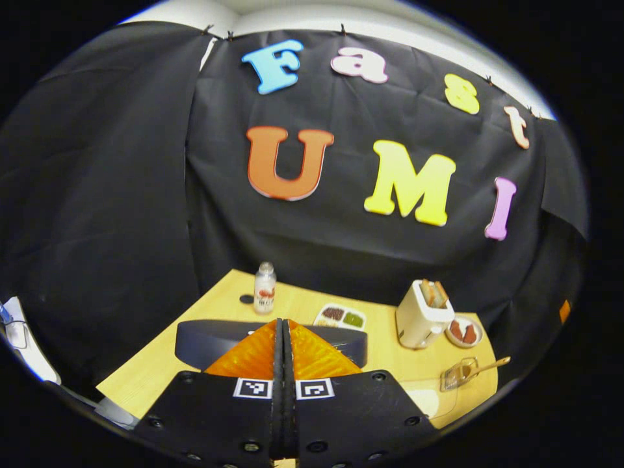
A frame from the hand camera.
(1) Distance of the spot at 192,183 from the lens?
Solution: 709 mm
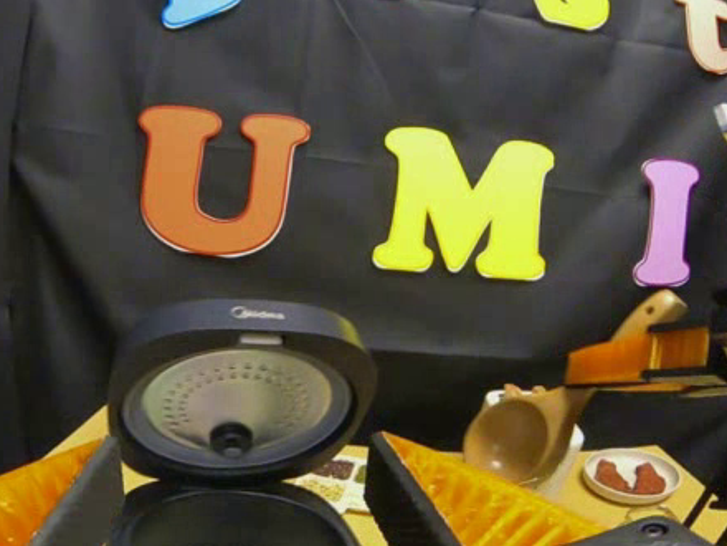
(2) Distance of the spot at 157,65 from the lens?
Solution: 850 mm
